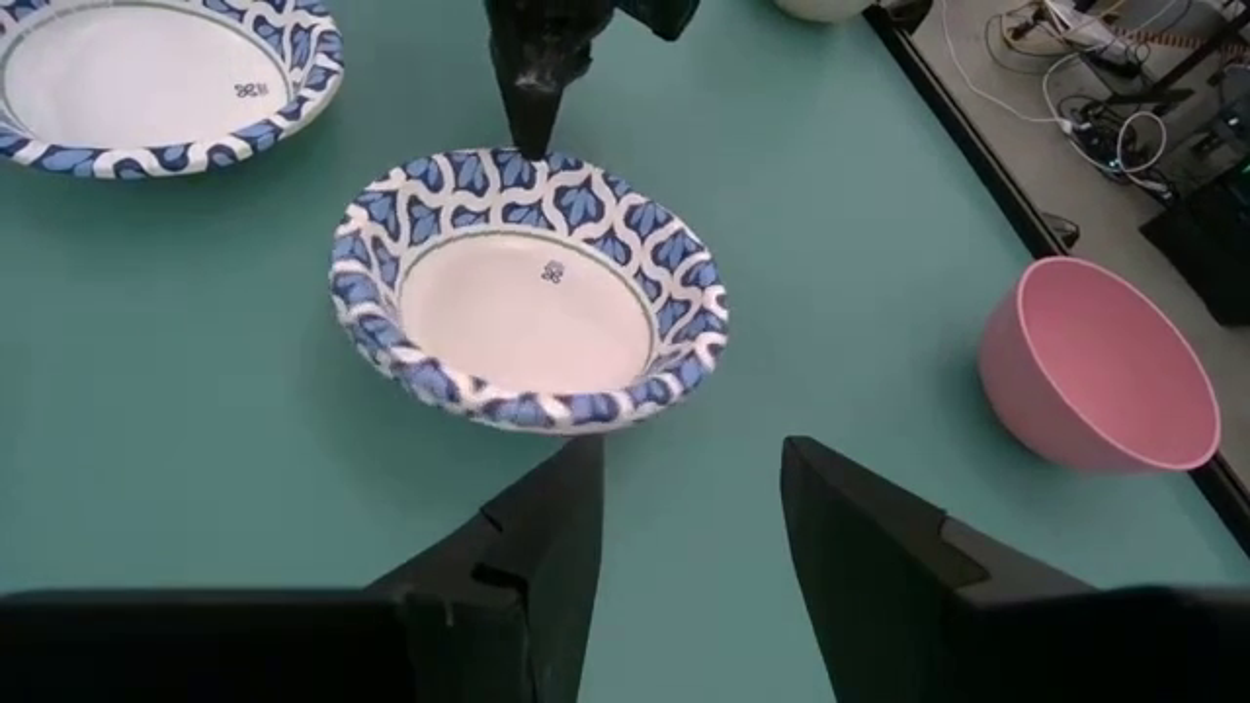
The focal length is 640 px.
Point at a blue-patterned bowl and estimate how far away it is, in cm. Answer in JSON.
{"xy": [528, 289], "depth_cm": 35.0}
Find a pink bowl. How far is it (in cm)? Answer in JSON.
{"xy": [1100, 393], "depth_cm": 44.8}
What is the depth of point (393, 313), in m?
0.301
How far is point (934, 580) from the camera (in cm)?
6.0
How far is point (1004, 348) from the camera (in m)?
0.397
